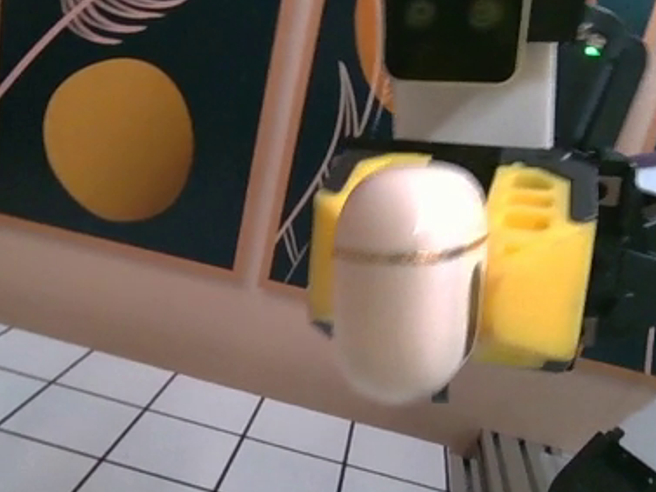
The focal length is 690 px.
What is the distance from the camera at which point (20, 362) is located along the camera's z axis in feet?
2.242

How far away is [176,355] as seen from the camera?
0.804 m

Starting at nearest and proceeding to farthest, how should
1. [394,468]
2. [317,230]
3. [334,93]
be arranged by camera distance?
1. [317,230]
2. [394,468]
3. [334,93]

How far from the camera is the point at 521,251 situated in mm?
154

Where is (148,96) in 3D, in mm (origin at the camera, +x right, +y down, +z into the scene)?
(-196, -162, 758)

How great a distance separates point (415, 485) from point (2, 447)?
0.366m

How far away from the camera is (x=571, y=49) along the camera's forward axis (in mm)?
283

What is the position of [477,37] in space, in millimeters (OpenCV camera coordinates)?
(43, -60, 209)

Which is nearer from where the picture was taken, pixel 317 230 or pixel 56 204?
pixel 317 230

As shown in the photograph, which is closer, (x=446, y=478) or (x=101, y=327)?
(x=446, y=478)

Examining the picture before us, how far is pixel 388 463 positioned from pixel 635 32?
0.481 meters

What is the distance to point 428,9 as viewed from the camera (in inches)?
8.20

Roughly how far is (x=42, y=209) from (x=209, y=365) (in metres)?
0.269

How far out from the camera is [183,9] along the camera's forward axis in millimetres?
736

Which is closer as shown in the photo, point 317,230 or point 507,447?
point 317,230

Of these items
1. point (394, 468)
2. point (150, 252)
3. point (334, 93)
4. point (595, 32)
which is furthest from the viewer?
point (150, 252)

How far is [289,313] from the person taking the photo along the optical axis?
781 mm

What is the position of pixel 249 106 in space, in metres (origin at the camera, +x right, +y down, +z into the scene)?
(-0.084, -0.147, 0.747)

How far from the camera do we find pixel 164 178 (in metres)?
0.773

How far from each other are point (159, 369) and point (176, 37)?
357mm

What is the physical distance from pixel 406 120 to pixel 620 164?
6.9 cm

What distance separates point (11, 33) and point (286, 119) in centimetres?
32.2

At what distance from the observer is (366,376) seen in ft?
0.405
